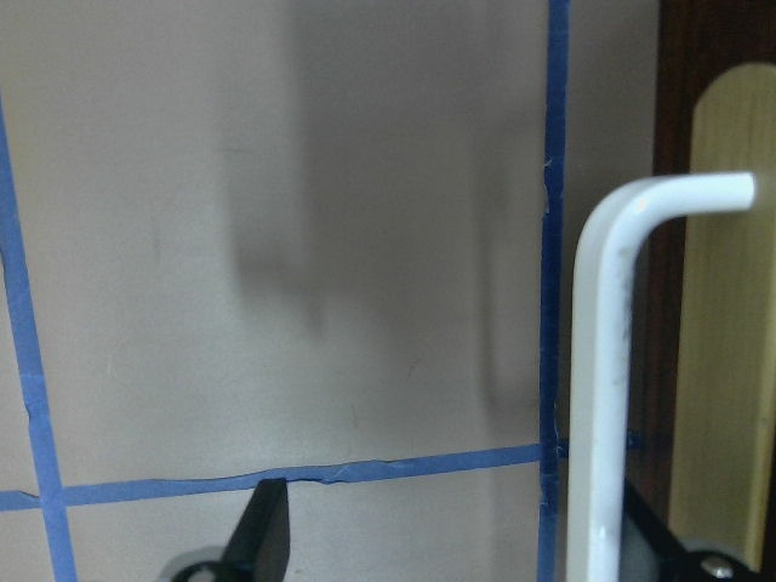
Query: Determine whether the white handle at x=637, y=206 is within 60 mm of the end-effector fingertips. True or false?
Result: false
